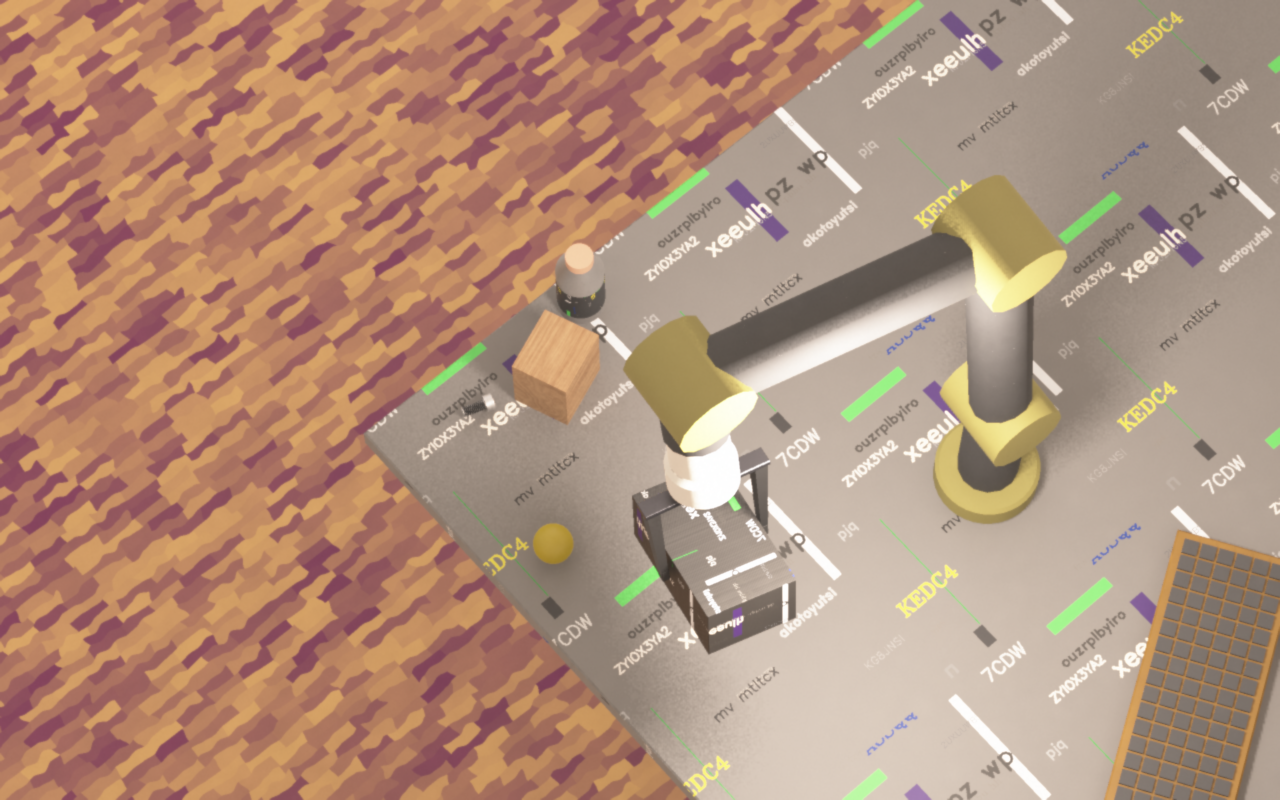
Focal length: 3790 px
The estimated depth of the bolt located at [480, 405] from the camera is 4.07m.
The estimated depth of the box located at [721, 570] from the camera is 3.64m.
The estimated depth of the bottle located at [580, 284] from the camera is 4.04m.
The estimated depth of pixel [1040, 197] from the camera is 4.18m.
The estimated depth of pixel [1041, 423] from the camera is 3.84m.
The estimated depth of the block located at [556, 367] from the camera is 4.01m.
